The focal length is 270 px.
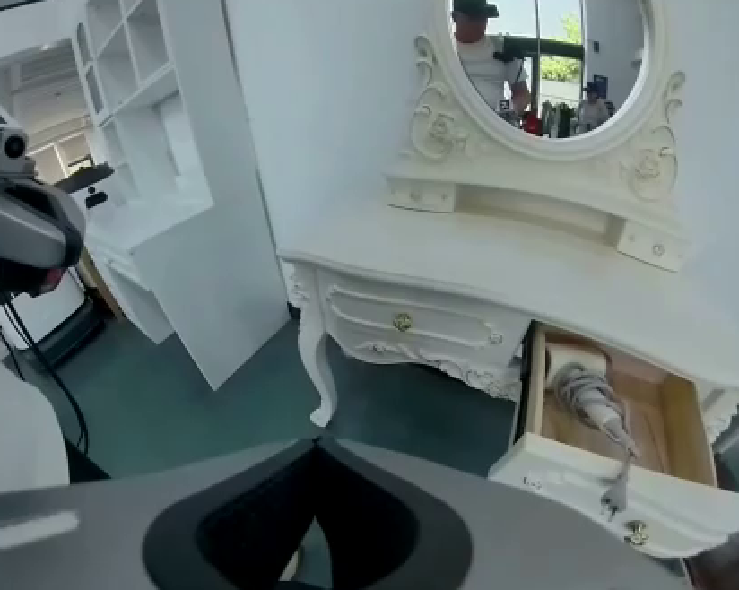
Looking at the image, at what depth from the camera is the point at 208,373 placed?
1059mm

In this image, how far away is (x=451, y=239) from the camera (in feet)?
1.810

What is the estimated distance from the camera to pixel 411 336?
53.0cm

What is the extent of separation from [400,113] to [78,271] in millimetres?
2456

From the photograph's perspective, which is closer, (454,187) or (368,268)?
(368,268)

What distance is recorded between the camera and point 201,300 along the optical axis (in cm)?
95.6

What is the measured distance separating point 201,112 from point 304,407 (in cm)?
123.8

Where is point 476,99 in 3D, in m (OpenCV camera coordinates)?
(0.269, -0.468, 0.577)

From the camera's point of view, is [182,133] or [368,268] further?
[182,133]

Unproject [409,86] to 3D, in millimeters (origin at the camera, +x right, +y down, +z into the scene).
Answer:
(129, -575, 667)

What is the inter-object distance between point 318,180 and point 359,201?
32.4 cm

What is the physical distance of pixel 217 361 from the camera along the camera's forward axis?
3.587 feet

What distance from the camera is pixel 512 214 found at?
26.12 inches

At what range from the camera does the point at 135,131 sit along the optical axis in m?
1.011

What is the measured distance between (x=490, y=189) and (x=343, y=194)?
51.3 centimetres

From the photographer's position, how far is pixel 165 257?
0.778 meters

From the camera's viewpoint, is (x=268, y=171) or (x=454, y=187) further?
(x=268, y=171)
